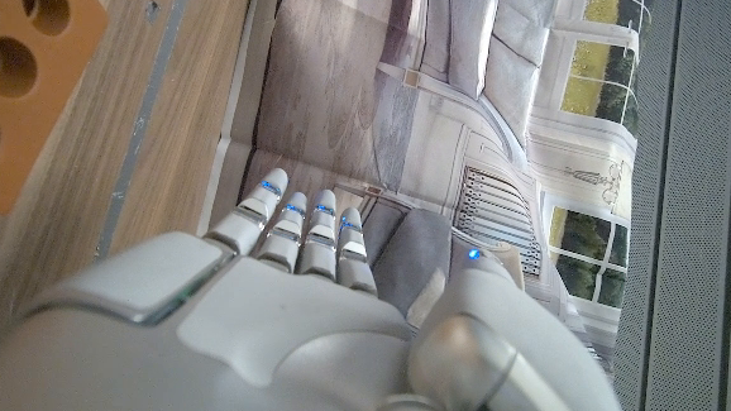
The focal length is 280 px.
Range to the point at (444, 223)? Report lengths in millimetres. Leave out the unit. 468
Estimate the distance between the camera and the point at (503, 42). Report lengths in millimetres. Leave out the unit. 612
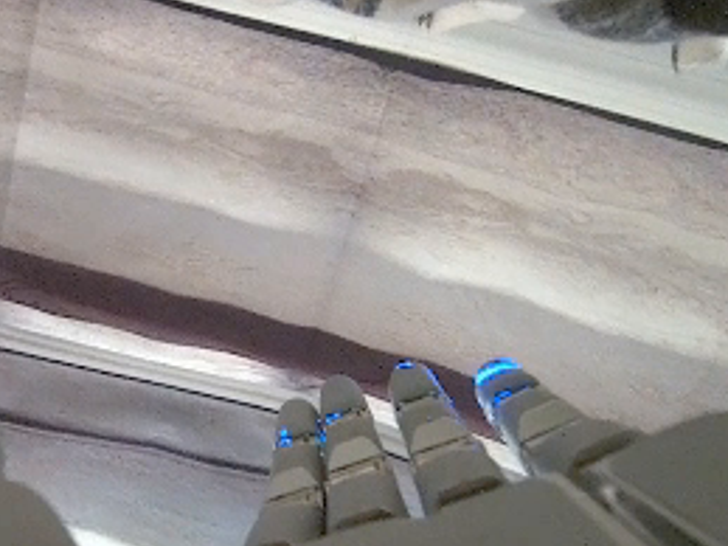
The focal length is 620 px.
Range to the point at (510, 26)? Report lengths in millimetres. Leave out the unit. 425
Estimate the distance between the camera and the point at (237, 116). Report lengths in millimetres. Leave out the unit. 420
